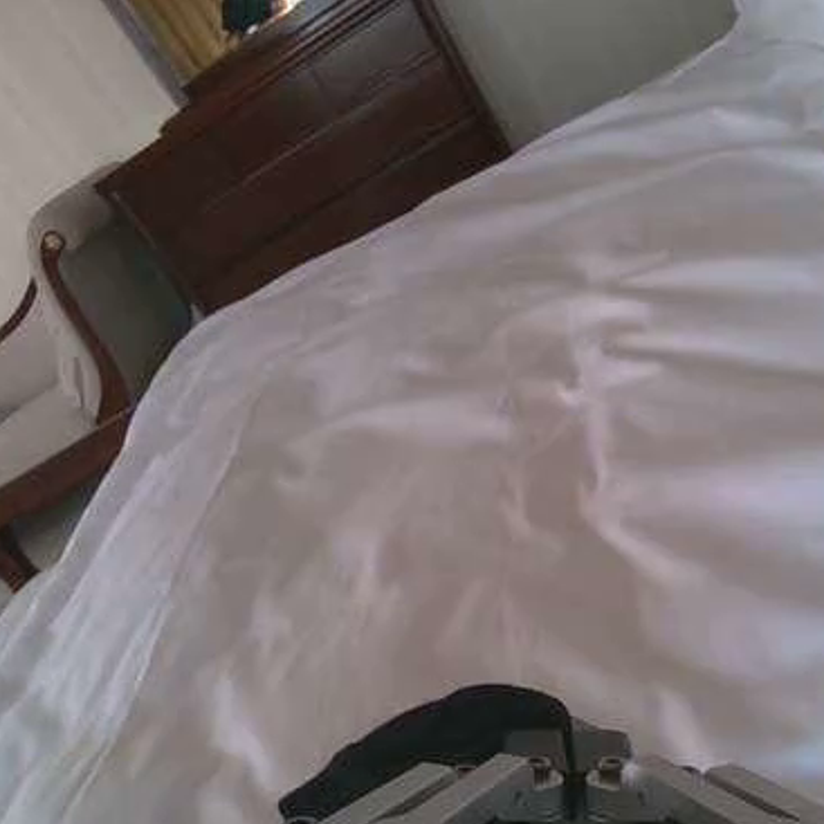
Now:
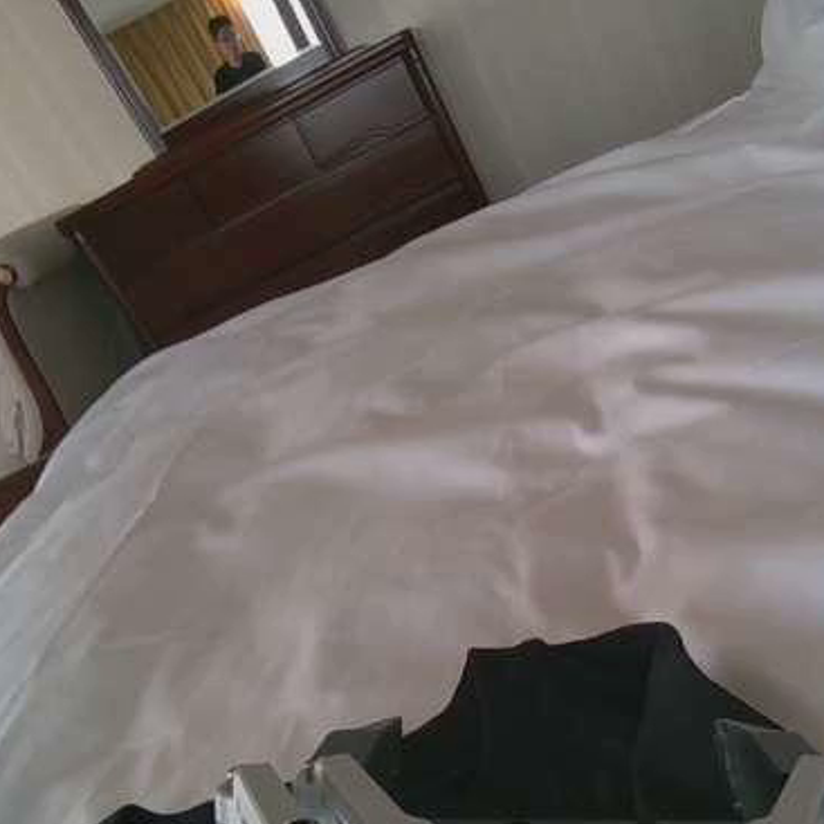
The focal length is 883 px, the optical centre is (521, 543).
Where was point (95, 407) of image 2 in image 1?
[164, 369]
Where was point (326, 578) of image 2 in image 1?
[381, 509]
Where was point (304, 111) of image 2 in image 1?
[319, 56]
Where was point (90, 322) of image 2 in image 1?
[134, 277]
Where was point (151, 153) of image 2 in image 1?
[175, 107]
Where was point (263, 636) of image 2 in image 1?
[339, 554]
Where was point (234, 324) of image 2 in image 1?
[277, 286]
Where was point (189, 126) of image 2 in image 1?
[209, 76]
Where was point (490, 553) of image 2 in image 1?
[498, 485]
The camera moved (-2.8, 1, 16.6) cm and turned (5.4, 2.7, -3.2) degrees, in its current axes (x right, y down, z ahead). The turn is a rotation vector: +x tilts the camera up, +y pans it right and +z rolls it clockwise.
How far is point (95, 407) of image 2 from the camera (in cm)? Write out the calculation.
In image 1: (164, 369)
Lens distortion: small
Without the rotation = (164, 369) rotated by (-5.4, -2.7, 3.2) degrees = (129, 431)
Shift in x = 129 - 95 = 34 px
Pixels from centre = 129 - 521 = -392 px
Depth = (focal length * move right - pixels from centre * move ahead) / shift = (883 * (-2.8) - (-392) * 16.6) / 34 = (-2472.4 - (-6507.2)) / 34 = 4034.8 / 34 = 118.7 cm
